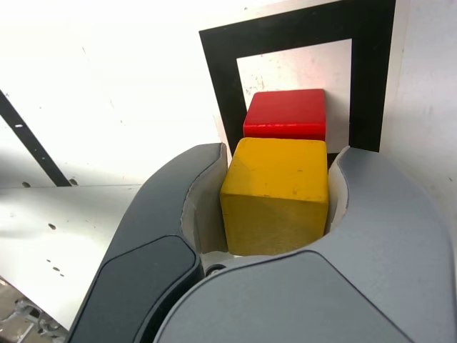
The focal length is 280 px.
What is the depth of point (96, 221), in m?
0.302
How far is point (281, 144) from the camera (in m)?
0.119
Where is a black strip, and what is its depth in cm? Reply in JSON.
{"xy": [10, 114], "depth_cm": 22.9}
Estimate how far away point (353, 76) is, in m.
0.152
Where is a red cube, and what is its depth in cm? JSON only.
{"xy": [293, 114], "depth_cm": 14.0}
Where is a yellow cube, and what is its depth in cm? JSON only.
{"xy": [275, 187], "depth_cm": 10.2}
